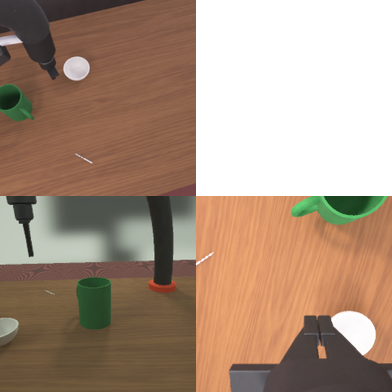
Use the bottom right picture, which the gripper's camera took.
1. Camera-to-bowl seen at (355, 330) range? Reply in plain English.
Depth: 13.2 inches.
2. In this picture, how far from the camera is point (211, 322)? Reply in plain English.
14.0 inches or so.
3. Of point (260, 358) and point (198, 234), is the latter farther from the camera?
no
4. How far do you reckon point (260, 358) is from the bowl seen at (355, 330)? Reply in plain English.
I'd say 7.1 inches.
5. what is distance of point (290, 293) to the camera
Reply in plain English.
It's about 13.0 inches away.
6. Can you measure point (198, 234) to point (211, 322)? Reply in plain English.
Just about 5.9 inches.
